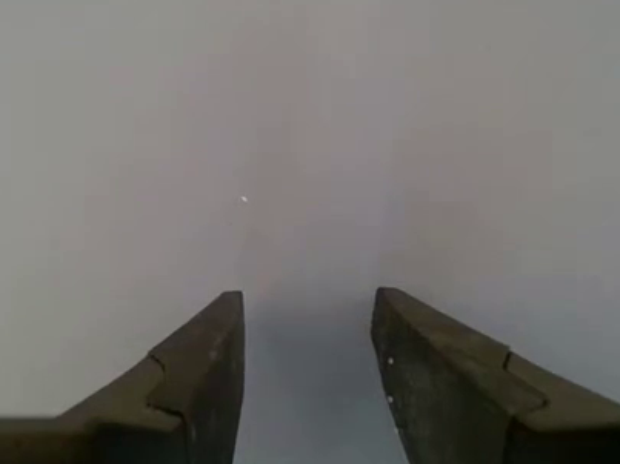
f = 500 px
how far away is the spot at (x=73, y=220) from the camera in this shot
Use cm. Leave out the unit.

12.4

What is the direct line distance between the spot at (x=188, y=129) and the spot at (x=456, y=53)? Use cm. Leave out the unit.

6.6

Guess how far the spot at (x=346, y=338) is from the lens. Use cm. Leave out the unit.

11.1

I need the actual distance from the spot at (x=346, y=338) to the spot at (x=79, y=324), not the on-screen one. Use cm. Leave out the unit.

6.6

